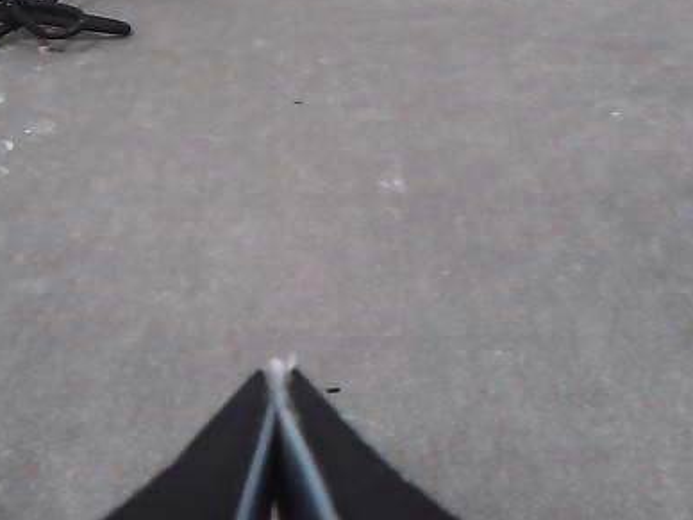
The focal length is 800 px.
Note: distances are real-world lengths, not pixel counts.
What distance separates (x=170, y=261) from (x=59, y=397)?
87 mm

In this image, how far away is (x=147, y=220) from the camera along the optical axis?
374 mm

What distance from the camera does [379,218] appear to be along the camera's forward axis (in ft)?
1.26

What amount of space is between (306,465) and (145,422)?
0.19 meters

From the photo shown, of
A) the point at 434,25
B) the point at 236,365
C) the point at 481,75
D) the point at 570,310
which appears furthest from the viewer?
the point at 434,25

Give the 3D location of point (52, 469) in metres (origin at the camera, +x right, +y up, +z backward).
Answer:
(-0.095, -0.067, -0.256)

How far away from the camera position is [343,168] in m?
0.42

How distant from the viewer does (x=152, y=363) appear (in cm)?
29.7

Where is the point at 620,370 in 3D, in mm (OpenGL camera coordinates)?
(101, -41, -312)

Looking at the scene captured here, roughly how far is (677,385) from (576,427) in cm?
4.8

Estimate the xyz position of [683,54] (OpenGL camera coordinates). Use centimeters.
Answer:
(23.1, 14.2, -57.5)

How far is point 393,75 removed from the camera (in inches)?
20.68

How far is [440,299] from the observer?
33.9 cm

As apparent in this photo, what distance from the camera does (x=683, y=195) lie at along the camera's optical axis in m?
0.42

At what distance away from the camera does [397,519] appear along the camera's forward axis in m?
0.09

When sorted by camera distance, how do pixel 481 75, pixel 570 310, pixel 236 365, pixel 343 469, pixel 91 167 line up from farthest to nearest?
pixel 481 75
pixel 91 167
pixel 570 310
pixel 236 365
pixel 343 469

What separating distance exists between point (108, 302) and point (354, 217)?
0.12m

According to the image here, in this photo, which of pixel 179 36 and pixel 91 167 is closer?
pixel 91 167

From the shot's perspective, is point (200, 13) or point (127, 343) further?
point (200, 13)

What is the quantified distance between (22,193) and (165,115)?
0.356 feet

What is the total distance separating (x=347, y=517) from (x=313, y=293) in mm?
253

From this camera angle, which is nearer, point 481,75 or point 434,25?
point 481,75

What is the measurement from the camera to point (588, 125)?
478mm
